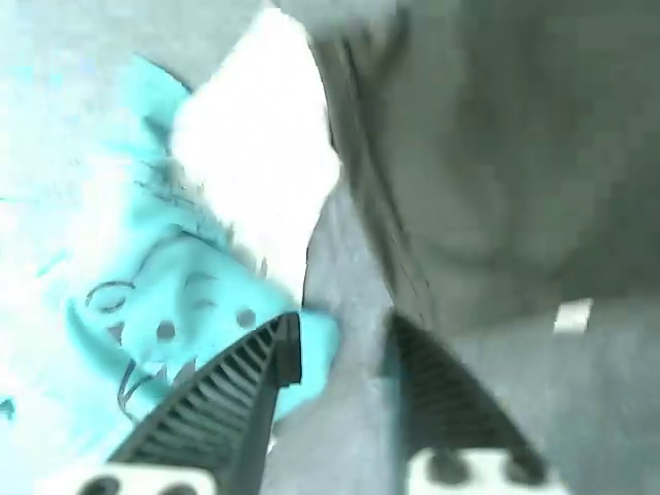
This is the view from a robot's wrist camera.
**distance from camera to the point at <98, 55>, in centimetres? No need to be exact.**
27 centimetres

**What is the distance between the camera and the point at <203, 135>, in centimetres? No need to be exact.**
25 centimetres

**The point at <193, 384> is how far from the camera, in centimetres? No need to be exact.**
10 centimetres

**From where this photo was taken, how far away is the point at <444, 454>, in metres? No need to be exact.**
0.08 metres

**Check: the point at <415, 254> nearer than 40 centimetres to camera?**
yes

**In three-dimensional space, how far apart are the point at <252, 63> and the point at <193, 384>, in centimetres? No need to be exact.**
19 centimetres

